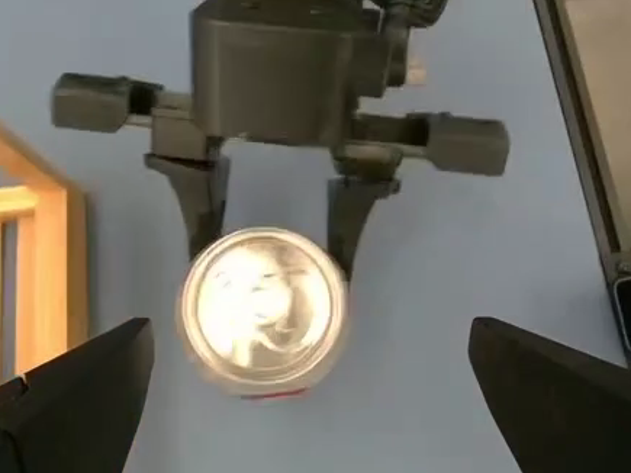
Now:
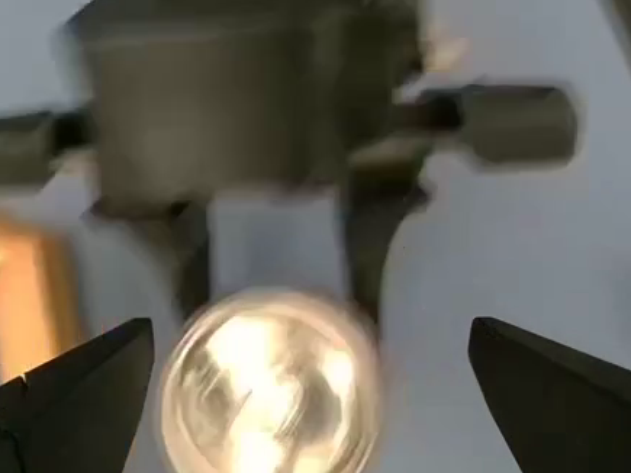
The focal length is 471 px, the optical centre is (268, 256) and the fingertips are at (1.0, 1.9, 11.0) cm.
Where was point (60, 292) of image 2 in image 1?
[77, 240]
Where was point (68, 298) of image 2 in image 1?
[82, 247]
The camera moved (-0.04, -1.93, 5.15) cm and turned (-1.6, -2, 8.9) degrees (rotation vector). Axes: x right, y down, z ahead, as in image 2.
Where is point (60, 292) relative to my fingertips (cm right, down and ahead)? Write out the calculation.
In image 1: (77, 240)
Lens distortion: small
Without the rotation = (77, 240) rotated by (1.6, 2, -8.9) degrees = (95, 255)
Shift in y = 255 - 292 = -37 px
Pixels from centre = 255 - 256 = -1 px
Depth = (focal length * move down - pixels from centre * move ahead) / shift = (471 * (-1.93) - (-1) * 5.15) / (-37) = (-909.03 - (-5.15)) / (-37) = -903.88 / (-37) = 24.4 cm
Right of the camera = (x - centre x) * depth / focal length = (60 - 268) * 24.4 / 471 = -10.8 cm
Down from the camera = (y - centre y) * depth / focal length = (292 - 256) * 24.4 / 471 = 1.9 cm
Offset = (right, down, depth) - fingertips = (-10.8, 1.9, 24.4) - (1.0, 1.9, 11.0) = (-11.8, 0.0, 13.4) cm
Between the fingers? no
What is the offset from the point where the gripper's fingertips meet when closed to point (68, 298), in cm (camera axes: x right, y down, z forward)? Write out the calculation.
In image 1: (82, 247)
Lens distortion: small
Without the rotation = (82, 247) rotated by (1.6, 2, -8.9) degrees = (101, 261)
Shift in y = 261 - 298 = -37 px
Pixels from centre = 261 - 256 = 5 px
Depth = (focal length * move down - pixels from centre * move ahead) / shift = (471 * (-1.93) - 5 * 5.15) / (-37) = (-909.03 - 25.75) / (-37) = -934.78 / (-37) = 25.3 cm
Right of the camera = (x - centre x) * depth / focal length = (68 - 268) * 25.3 / 471 = -10.7 cm
Down from the camera = (y - centre y) * depth / focal length = (298 - 256) * 25.3 / 471 = 2.3 cm
Offset = (right, down, depth) - fingertips = (-10.7, 2.3, 25.3) - (1.0, 1.9, 11.0) = (-11.7, 0.4, 14.3) cm
Between the fingers? no
